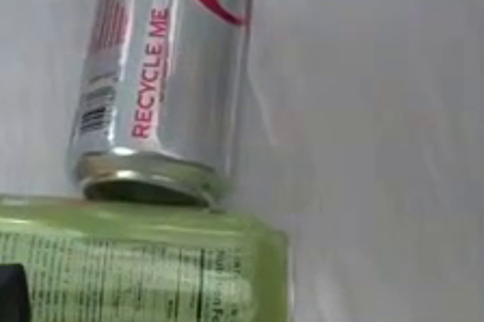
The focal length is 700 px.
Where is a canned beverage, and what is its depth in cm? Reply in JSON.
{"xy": [150, 156], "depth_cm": 24.2}
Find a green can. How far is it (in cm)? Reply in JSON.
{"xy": [160, 282], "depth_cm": 22.8}
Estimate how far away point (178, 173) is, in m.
0.245
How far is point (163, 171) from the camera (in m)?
0.244
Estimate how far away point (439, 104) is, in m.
0.330
